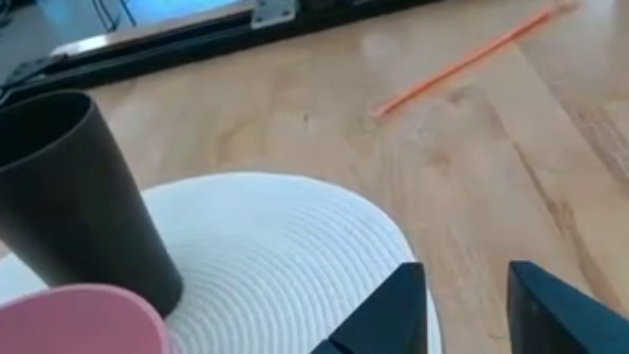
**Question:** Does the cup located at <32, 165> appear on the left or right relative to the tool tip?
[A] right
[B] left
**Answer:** [B]

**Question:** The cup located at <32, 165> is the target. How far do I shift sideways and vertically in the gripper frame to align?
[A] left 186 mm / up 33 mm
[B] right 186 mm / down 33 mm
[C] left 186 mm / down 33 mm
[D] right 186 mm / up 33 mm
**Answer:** [C]

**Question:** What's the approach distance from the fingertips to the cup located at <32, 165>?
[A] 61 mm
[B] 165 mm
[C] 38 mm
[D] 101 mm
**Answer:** [B]

